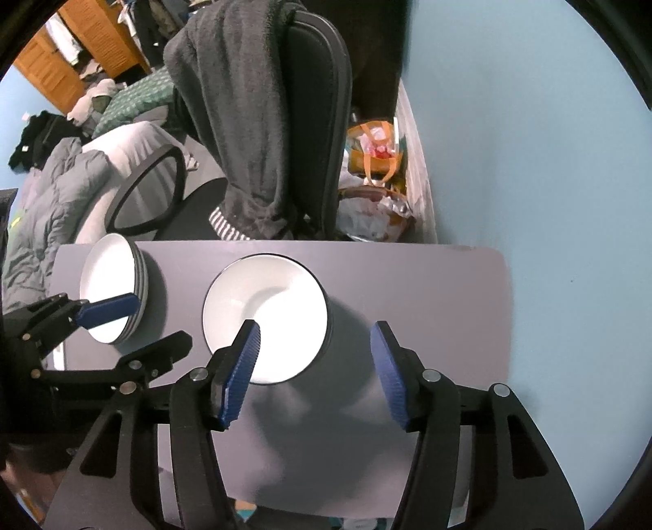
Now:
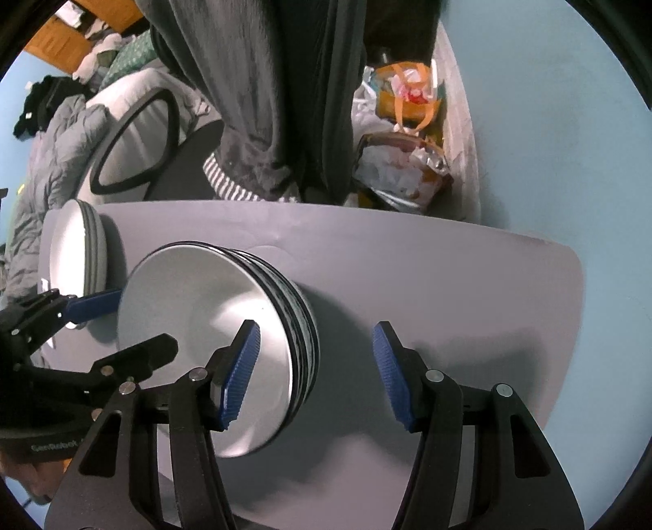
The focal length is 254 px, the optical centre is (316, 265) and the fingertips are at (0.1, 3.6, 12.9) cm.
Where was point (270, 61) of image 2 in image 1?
[281, 142]
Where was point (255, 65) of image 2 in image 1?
[267, 142]
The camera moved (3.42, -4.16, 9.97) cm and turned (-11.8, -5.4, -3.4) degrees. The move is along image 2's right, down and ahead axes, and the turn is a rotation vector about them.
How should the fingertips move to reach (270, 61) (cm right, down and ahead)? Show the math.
Same point in image 1: (281, 142)
Lens distortion: too large to triangulate
Depth: about 17.4 cm
Right of the camera: about -4.2 cm
Down from the camera: about -18.7 cm
From the fingertips = (right, down, depth) - fingertips = (-4.2, -18.7, 17.4) - (0.1, 3.6, 12.9) = (-4.3, -22.3, 4.5) cm
Between the fingers? no
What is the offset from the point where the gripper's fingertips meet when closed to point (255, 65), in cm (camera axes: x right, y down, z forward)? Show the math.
Same point in image 1: (267, 142)
Lens distortion: too large to triangulate
Depth: about 19.2 cm
Right of the camera: about -6.2 cm
Down from the camera: about -20.2 cm
From the fingertips = (right, down, depth) - fingertips = (-6.2, -20.2, 19.2) - (0.1, 3.6, 12.9) = (-6.3, -23.8, 6.3) cm
Between the fingers? no
